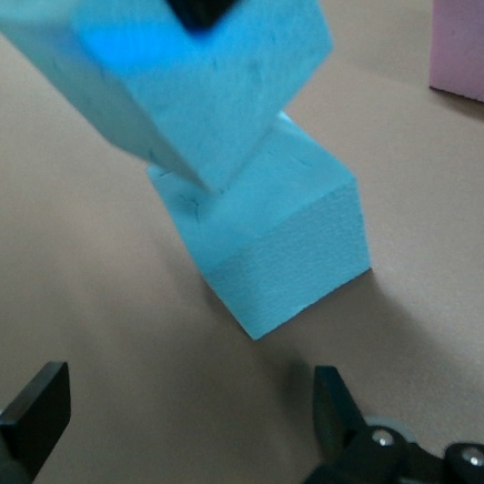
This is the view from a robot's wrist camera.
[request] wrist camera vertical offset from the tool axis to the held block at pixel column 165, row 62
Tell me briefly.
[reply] That's 0.10 m up, gripper frame.
